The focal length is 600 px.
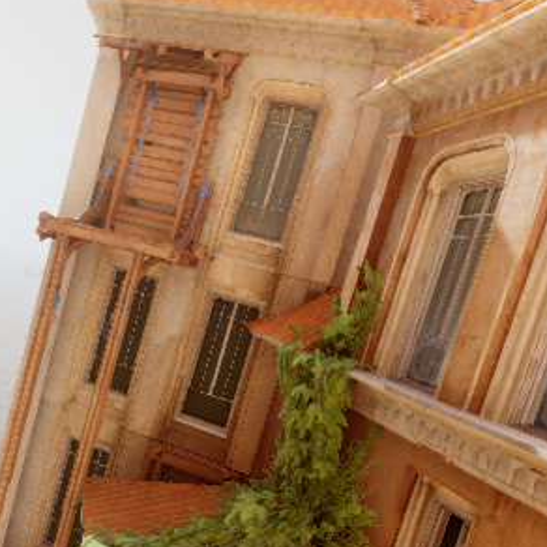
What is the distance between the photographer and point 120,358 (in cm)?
1239

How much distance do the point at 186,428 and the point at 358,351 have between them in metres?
4.74

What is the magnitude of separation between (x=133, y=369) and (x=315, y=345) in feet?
15.5

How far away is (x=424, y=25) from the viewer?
11114 mm

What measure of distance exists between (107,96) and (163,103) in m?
1.25

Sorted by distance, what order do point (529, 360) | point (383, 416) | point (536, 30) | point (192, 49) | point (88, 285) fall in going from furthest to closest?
point (88, 285) → point (192, 49) → point (383, 416) → point (536, 30) → point (529, 360)

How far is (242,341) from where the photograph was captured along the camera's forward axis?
12.0 metres

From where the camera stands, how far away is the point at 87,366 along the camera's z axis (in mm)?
12335

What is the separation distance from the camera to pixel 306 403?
28.6ft

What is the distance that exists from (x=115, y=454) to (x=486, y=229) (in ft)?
26.7

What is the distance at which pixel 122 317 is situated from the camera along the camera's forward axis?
410 inches

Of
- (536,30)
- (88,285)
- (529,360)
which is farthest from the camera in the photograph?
(88,285)

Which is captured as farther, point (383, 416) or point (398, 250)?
point (398, 250)

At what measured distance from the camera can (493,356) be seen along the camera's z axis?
651cm

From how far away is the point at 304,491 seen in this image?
8.71m

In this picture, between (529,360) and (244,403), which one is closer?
(529,360)

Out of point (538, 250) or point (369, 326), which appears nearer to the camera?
point (538, 250)

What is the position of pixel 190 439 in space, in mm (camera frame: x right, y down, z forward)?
(-1705, 3377, 11769)

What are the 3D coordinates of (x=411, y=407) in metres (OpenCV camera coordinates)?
(1.46, 1.53, 6.99)

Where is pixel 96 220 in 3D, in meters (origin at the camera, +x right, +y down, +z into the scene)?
(-3.69, -1.09, 12.14)

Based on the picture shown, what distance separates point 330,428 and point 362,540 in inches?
57.4

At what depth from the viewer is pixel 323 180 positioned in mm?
11664

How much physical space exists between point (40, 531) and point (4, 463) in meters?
2.55
